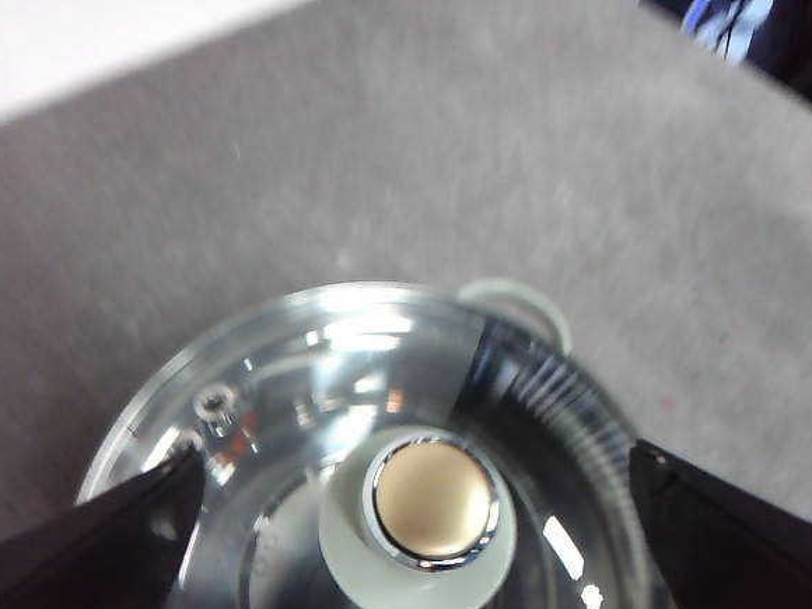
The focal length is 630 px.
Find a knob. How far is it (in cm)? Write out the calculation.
Location: (434, 503)
Opposite edges: (318, 527), (515, 527)
Size in pixels = 515 - 318 = 197 px
Real size ≈ 7.1 cm
Distance from the camera = focal length * real size / size in pixels = 630 * 7.1 / 197 = 22.7 cm
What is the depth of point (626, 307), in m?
0.515
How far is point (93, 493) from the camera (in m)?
0.248
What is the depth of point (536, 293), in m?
0.507
